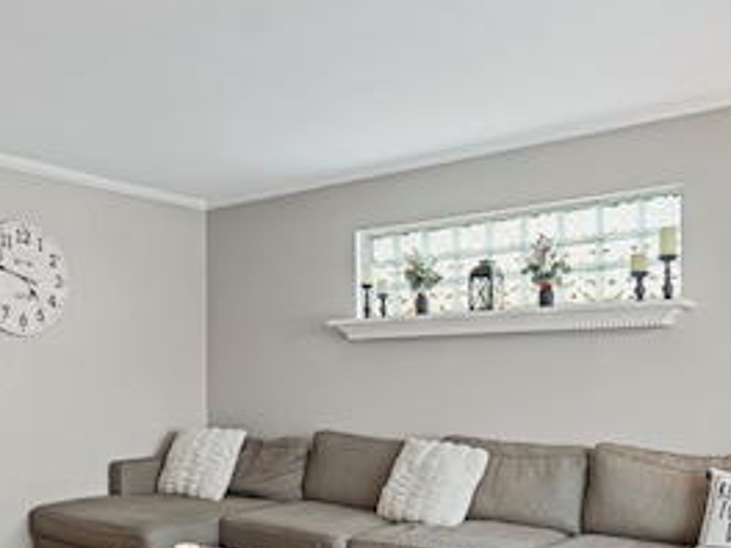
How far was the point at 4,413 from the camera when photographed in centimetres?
428

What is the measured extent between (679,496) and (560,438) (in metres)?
0.69

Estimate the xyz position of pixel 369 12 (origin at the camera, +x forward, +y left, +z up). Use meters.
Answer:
(2.98, 0.01, 0.87)

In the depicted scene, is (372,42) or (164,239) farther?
(164,239)

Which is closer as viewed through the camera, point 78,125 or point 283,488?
point 78,125

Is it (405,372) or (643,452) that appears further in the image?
(405,372)

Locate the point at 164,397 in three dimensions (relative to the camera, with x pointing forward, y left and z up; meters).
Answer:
(5.36, 1.35, -0.83)

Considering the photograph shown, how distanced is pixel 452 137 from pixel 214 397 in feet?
7.86

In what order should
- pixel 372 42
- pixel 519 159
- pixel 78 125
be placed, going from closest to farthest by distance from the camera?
pixel 372 42 → pixel 78 125 → pixel 519 159

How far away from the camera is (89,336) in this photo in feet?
16.0

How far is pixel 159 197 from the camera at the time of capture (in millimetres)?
5428

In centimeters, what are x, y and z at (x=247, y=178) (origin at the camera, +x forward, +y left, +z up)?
(519, 75, 58)

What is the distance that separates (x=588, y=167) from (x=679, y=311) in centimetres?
86

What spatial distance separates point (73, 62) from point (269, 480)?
2689mm

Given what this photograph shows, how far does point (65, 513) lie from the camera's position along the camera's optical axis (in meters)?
4.18

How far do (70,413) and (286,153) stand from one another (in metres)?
1.97

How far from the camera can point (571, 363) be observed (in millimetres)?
4427

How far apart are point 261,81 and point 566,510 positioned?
2436mm

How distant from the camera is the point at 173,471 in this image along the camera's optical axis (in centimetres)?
496

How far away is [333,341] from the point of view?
5.19 metres

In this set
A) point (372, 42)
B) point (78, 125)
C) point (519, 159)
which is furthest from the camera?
point (519, 159)

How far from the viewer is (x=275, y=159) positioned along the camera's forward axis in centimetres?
478

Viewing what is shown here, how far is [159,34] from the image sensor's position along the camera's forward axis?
302 cm
